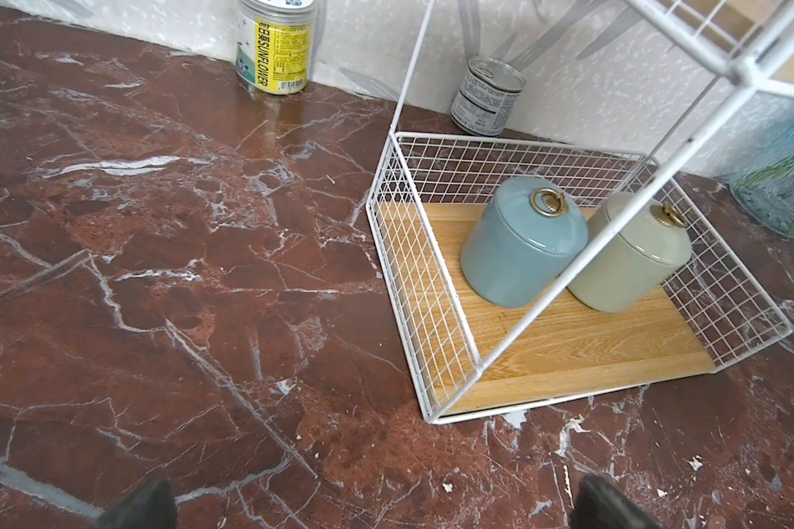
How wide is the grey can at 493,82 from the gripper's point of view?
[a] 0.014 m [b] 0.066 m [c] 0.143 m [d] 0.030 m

[b]

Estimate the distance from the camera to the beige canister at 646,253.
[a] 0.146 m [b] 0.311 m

[b]

